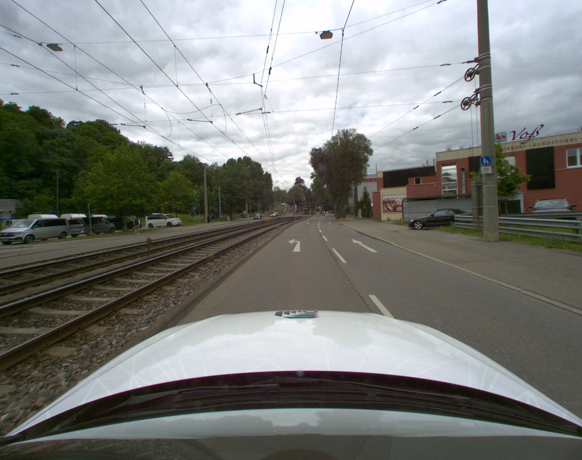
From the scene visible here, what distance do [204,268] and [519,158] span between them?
28269mm

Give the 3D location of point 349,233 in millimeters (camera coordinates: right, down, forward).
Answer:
(4240, 201, 19175)

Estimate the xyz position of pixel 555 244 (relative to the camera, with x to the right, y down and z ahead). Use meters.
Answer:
(8.88, 0.46, 8.86)

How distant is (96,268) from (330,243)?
8.77 meters

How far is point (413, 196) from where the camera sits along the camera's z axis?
26.5 meters

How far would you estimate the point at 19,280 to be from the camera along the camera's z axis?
6.80 metres

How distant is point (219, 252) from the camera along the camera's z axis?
982cm

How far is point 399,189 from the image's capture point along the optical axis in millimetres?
30948

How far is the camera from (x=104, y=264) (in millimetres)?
8527

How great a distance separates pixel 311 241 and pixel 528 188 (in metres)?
22.2

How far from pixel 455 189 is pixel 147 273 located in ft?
92.5

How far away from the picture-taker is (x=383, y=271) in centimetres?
676

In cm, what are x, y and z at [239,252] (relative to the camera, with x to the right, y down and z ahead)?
(-198, 81, 1022)

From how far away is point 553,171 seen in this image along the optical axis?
2154 cm

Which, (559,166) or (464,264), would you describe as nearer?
(464,264)

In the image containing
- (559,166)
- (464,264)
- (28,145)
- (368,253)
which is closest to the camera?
(464,264)

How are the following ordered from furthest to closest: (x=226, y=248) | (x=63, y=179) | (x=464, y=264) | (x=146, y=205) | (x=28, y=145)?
1. (x=63, y=179)
2. (x=28, y=145)
3. (x=146, y=205)
4. (x=226, y=248)
5. (x=464, y=264)

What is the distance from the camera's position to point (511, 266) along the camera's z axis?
6.78 meters

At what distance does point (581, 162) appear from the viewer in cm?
2342

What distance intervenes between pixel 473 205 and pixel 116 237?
88.4 feet

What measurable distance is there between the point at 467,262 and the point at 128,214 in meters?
31.1

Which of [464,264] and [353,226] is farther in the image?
[353,226]

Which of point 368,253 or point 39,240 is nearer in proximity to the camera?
point 368,253
